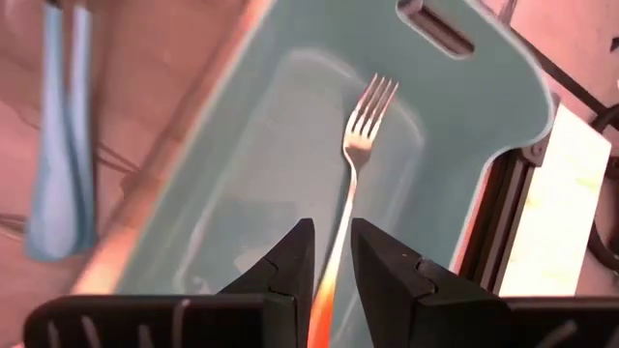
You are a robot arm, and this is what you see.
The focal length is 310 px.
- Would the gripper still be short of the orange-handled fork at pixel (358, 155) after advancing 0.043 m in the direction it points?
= yes
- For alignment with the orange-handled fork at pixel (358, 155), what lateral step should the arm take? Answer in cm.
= right by 2.2
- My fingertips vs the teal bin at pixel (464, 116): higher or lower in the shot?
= lower
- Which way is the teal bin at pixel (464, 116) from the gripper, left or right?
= right
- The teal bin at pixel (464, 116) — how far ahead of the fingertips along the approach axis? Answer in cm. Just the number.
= 9.8
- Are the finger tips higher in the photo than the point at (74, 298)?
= yes
